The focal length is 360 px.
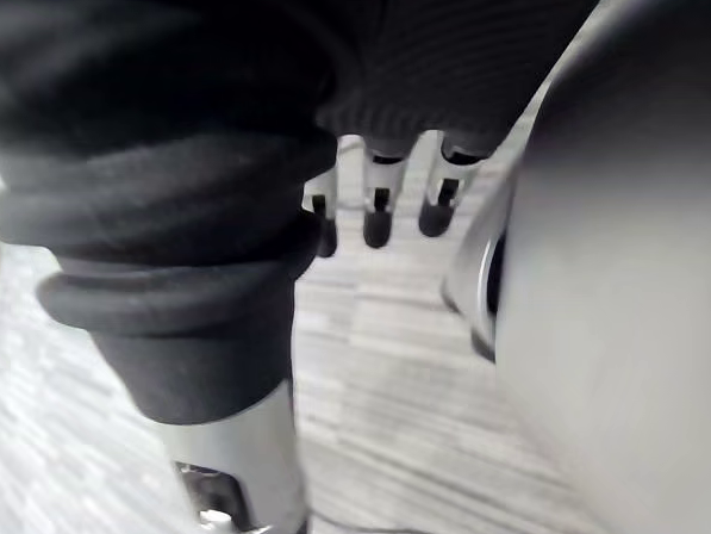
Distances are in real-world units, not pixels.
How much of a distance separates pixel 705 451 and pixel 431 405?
0.587 m

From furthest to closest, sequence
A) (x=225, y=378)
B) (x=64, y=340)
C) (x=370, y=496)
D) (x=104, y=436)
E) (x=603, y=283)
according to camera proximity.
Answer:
(x=64, y=340) → (x=104, y=436) → (x=370, y=496) → (x=603, y=283) → (x=225, y=378)

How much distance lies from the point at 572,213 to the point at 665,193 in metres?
0.028

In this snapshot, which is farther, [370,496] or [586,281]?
[370,496]

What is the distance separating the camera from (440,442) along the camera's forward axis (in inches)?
24.71

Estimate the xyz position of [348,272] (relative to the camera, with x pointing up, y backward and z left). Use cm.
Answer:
(-1.2, -77.5, 1.4)

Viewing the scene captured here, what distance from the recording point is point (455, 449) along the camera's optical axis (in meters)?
0.613

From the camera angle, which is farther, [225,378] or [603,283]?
[603,283]

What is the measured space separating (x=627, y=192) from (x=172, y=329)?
0.444 ft

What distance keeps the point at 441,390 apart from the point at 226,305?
0.642 m

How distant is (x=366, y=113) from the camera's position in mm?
88

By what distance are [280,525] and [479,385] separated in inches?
22.97

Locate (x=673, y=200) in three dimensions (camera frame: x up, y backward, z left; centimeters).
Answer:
(1.9, -10.8, -9.2)

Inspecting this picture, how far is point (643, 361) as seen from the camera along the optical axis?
4.40 inches

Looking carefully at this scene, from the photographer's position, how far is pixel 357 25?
63mm

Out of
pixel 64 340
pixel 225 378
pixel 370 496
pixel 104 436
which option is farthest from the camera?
pixel 64 340

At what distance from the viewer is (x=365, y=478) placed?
686mm

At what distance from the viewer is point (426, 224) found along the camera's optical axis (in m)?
0.200

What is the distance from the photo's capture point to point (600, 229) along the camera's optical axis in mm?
125

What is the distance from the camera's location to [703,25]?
0.337ft

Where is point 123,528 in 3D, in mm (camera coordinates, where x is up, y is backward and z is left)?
(-821, -1065, 728)

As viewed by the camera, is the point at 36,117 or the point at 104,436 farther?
the point at 104,436
